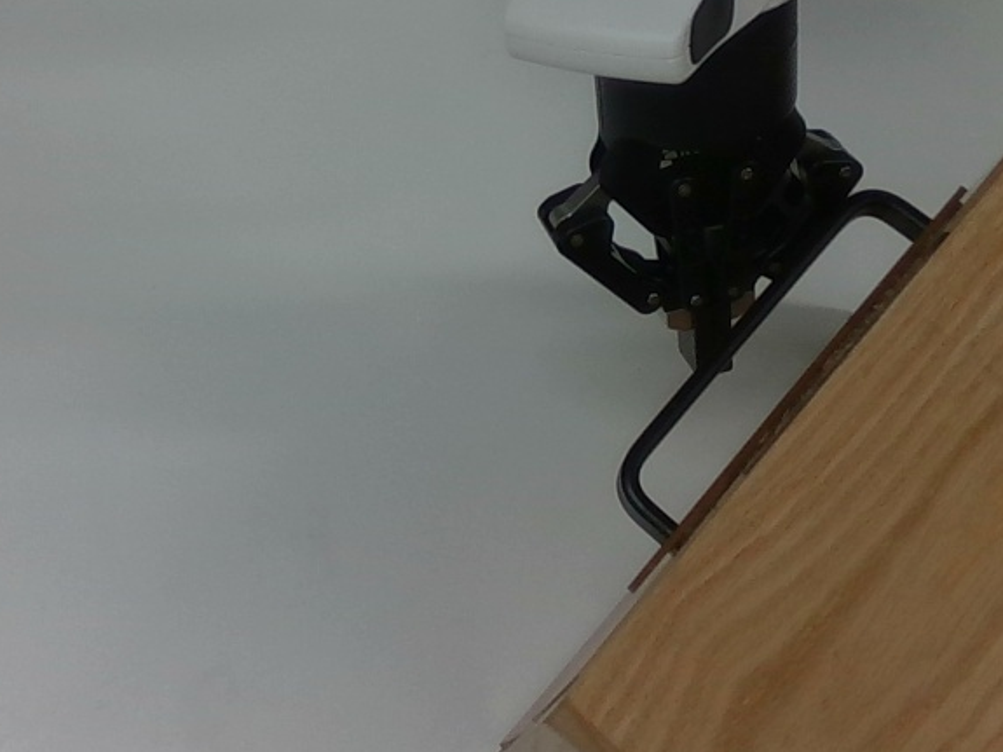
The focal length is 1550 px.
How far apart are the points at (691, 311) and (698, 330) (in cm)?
1.3
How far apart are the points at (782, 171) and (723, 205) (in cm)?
2.6
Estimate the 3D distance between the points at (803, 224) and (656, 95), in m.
0.107
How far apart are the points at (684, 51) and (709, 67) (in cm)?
5.7
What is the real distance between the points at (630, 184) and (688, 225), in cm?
3.0
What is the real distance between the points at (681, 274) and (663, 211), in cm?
3.2
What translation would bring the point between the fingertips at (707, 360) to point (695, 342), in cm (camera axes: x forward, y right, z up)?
-1.6, -0.8, 0.9
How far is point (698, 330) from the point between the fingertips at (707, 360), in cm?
2.9
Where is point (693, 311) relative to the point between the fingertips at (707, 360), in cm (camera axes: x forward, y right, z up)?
-3.2, -1.2, 2.4
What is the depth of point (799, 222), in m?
0.618
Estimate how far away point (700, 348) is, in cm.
64.2
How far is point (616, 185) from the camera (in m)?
0.591
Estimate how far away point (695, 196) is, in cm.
59.1
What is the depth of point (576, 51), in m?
0.497
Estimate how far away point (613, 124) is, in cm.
57.7
